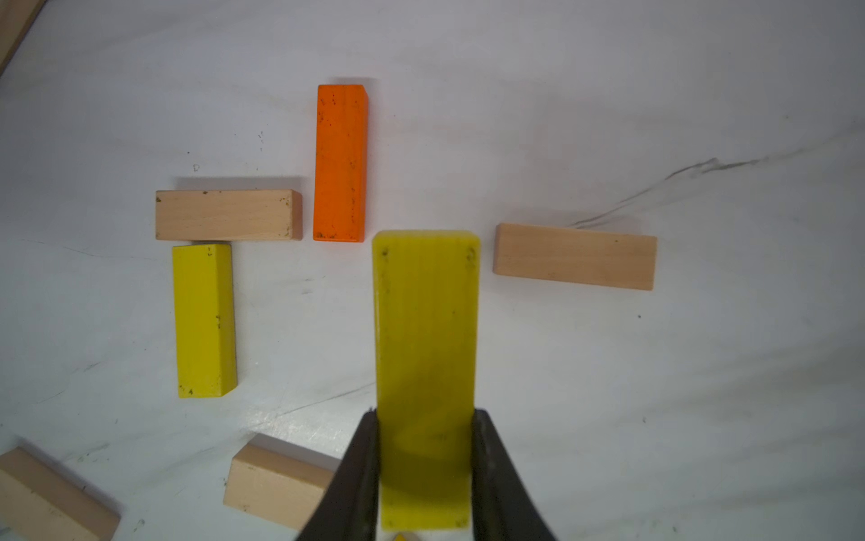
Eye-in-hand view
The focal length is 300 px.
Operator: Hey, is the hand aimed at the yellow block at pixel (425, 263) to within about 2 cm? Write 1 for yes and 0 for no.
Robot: 0
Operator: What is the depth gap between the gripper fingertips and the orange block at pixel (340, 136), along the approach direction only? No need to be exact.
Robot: Roughly 13 cm.
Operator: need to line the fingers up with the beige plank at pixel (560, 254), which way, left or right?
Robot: Right, no doubt.
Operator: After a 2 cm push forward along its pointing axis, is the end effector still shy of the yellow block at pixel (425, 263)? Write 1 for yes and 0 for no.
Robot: 0
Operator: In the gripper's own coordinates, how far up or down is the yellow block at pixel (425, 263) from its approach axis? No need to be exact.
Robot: The gripper should go 5 cm up.
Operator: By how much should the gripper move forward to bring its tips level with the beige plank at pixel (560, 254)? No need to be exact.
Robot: That'd be 10 cm.
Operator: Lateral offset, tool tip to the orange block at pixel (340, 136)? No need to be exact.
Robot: My estimate is 5 cm left.
